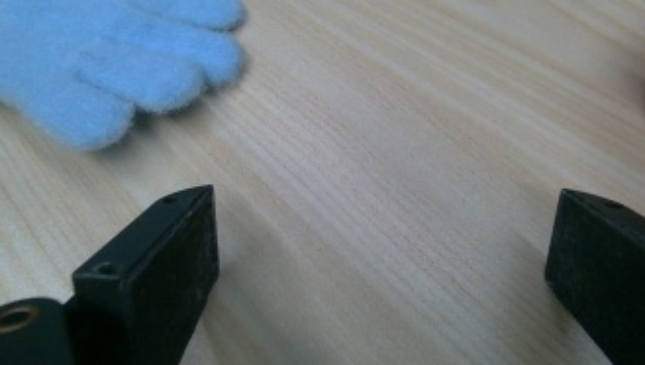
Q: Figure out whether the point at (167, 214) or the point at (573, 328) is nearer the camera. Return JSON.
A: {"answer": "point at (167, 214)"}
Q: Could you estimate how far the point at (342, 228) is from the camera? In inches, please. Return JSON.
A: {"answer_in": 4.3}
Q: How far is the point at (477, 203) located from the point at (446, 16)? In inches, please. Return JSON.
A: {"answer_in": 2.8}
Q: From where this photo was taken, how far away is the point at (36, 79)? In inches, please. Return JSON.
A: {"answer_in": 4.7}
